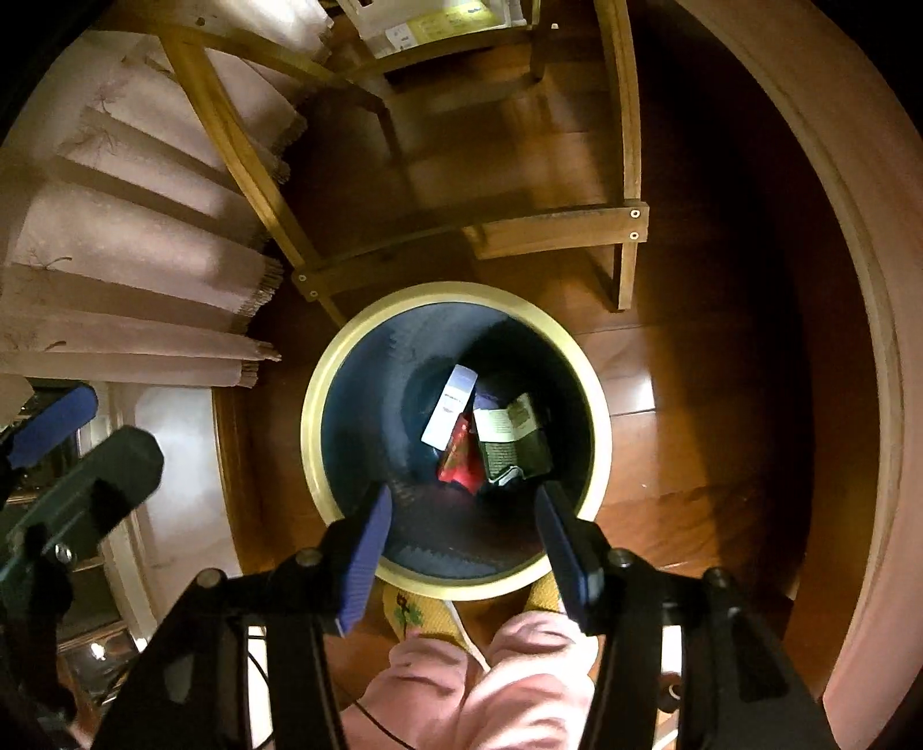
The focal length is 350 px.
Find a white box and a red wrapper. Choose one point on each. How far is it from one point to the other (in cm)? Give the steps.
White box: at (450, 412), depth ≈ 45.9 cm
Red wrapper: at (458, 460), depth ≈ 45.3 cm
Offset across the image ≈ 6.3 cm
Depth offset = 45.9 - 45.3 = 0.6 cm
Total distance = sqrt(offset across the image^2 + depth offset^2) = sqrt(6.3^2 + 0.6^2) = 6.3 cm
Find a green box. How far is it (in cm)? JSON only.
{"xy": [510, 441], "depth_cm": 42.1}
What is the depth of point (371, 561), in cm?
9.1
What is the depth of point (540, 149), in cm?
48.1
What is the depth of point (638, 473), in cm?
43.3
